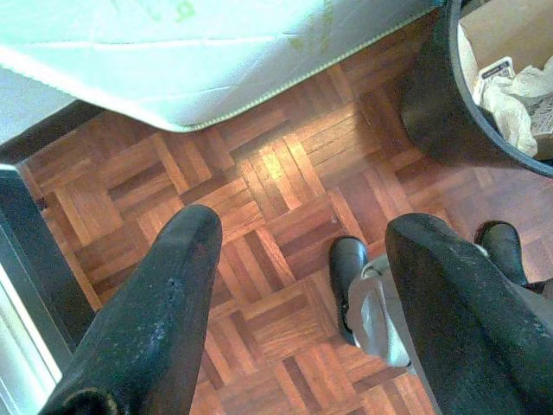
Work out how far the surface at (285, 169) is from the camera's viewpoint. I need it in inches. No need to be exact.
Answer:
approximately 26 inches
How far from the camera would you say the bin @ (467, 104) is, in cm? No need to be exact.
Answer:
approximately 34 centimetres
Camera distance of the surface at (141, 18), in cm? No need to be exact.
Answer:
approximately 25 centimetres
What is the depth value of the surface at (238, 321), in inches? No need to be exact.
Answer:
approximately 27 inches
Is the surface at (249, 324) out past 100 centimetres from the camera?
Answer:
no
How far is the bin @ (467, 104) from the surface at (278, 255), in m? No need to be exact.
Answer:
approximately 0.42 metres
